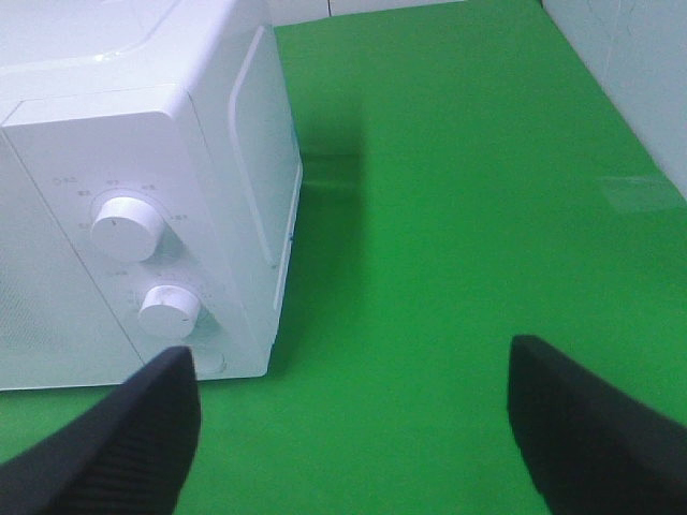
Input: The white microwave at (151, 160) and the round button at (170, 308), which one is more close to the robot fingers? Return JSON.
Output: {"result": "white microwave"}
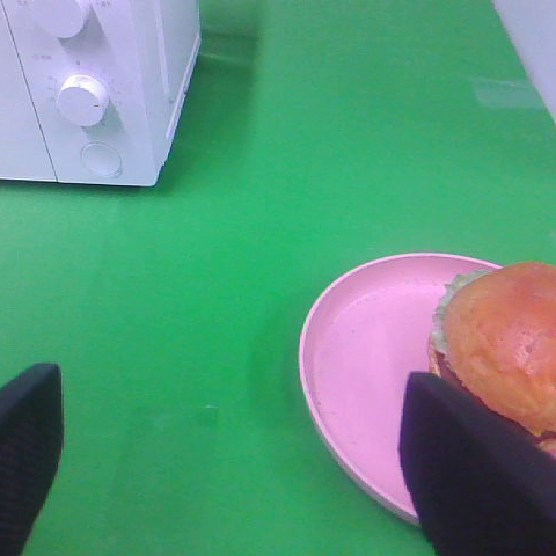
Input: The burger at (519, 336) and the pink plate at (367, 327), which one is more close to the robot fingers? Return JSON.
Output: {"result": "burger"}
